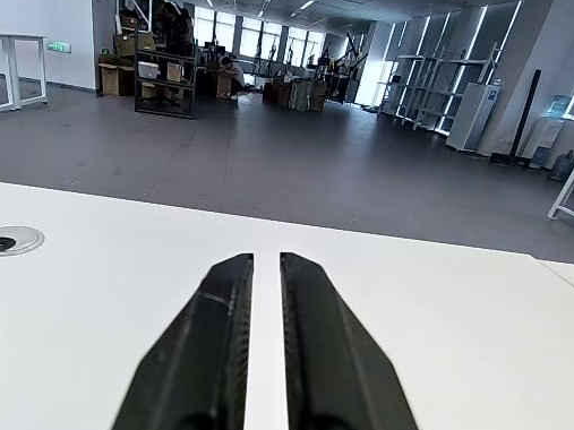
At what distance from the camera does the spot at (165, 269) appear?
Looks like 33.9 centimetres.
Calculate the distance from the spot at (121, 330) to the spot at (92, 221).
19.4 centimetres or so.
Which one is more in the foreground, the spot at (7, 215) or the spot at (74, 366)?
That would be the spot at (74, 366).
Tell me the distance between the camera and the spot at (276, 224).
Close to 49.5 centimetres.
